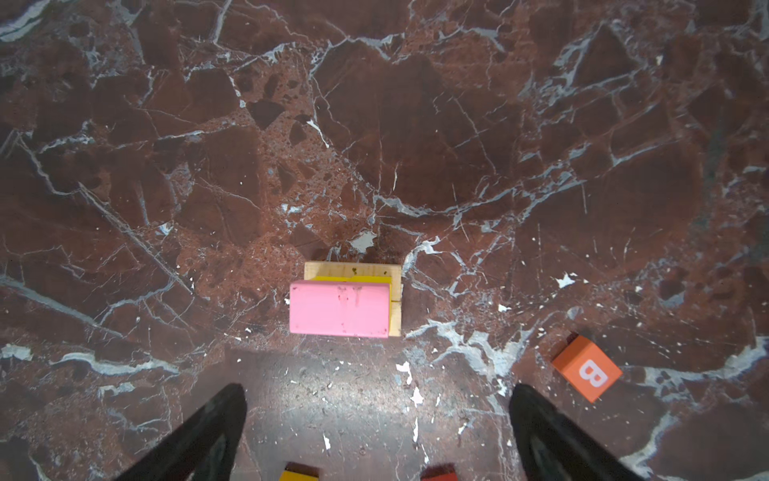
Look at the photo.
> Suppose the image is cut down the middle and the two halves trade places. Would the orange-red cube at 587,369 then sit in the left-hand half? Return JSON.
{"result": "yes"}
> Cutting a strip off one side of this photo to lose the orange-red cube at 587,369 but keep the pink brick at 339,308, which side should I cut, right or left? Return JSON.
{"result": "right"}
